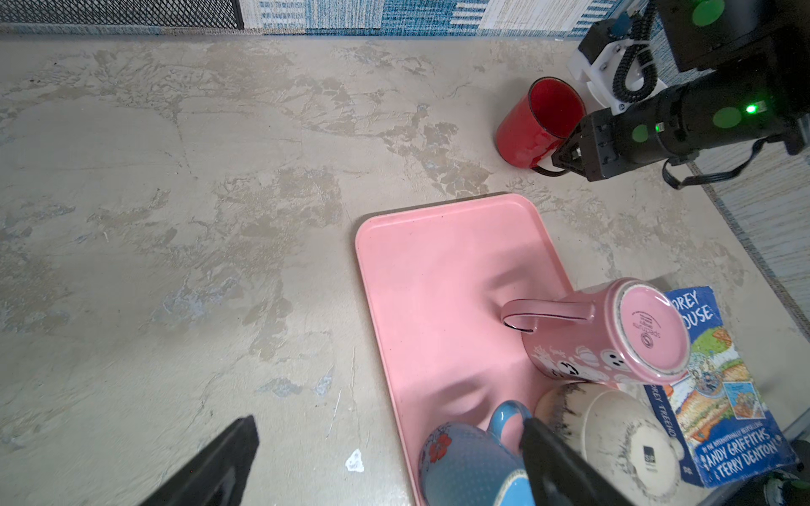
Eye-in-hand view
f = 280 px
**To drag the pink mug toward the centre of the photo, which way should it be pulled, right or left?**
left

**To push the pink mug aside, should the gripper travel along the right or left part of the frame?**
right

